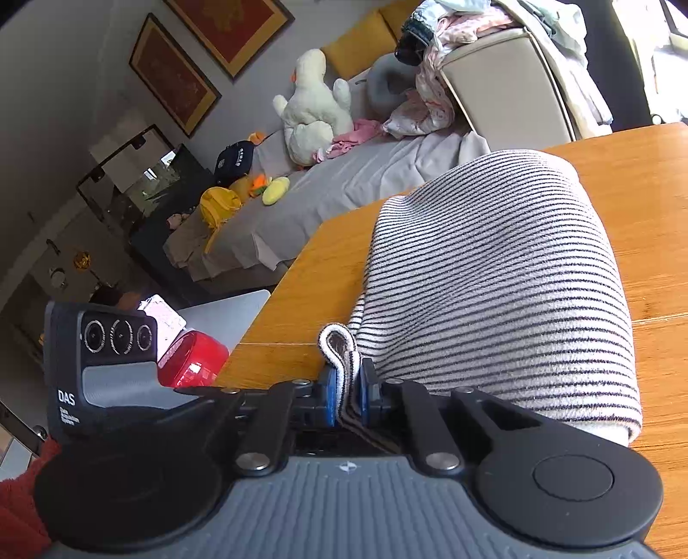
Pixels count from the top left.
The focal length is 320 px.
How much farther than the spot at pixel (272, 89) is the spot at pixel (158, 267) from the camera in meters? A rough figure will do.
0.56

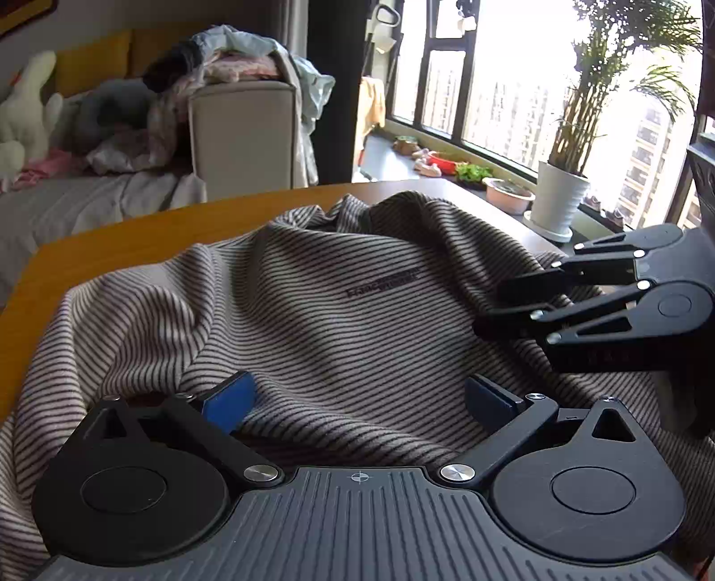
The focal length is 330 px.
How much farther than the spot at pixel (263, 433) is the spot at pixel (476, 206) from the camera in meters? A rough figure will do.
0.29

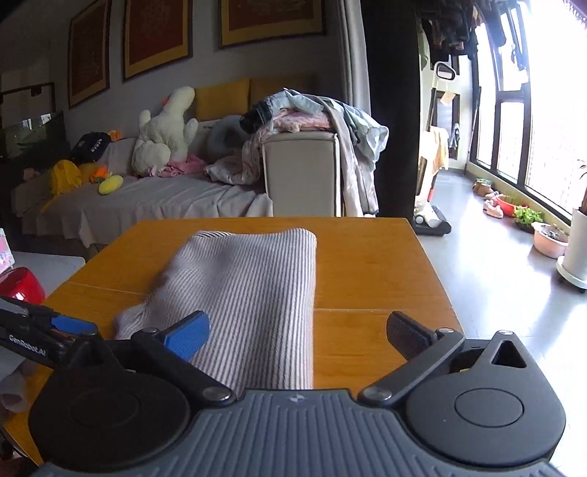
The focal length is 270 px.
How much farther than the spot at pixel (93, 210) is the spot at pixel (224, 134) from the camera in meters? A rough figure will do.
0.25

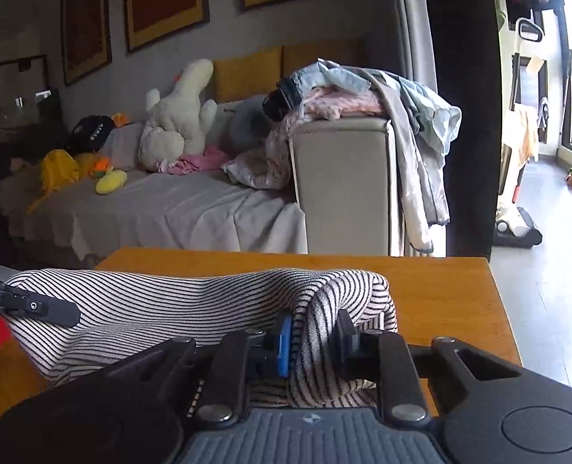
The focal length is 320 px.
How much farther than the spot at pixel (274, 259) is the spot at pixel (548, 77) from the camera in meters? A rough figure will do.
1.98

